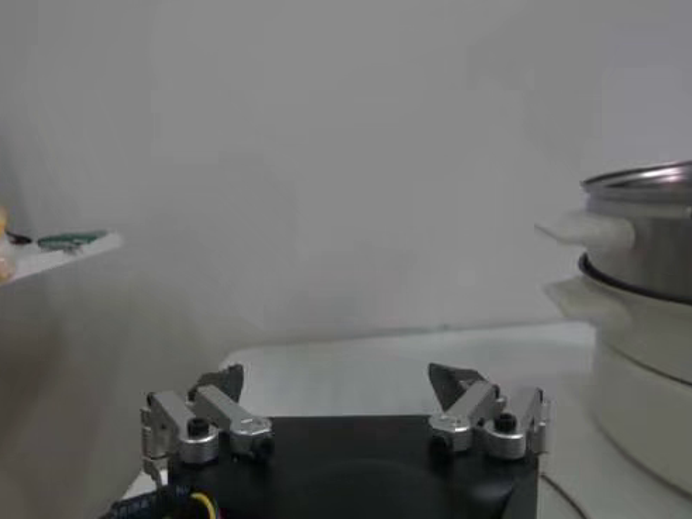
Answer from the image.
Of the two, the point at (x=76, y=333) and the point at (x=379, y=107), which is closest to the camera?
the point at (x=379, y=107)
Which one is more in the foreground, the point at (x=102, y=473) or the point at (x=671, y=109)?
the point at (x=671, y=109)
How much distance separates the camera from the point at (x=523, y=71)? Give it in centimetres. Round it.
about 63 centimeters
